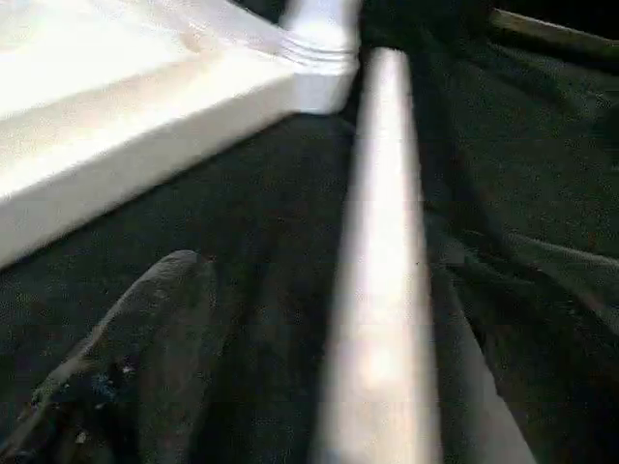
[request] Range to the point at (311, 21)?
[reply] 26.3 cm or so.
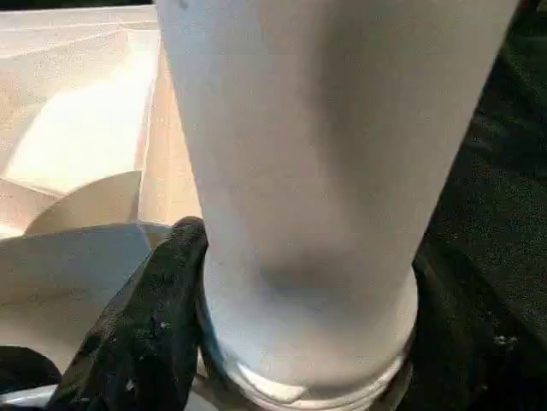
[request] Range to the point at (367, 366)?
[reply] 8.1 cm or so.
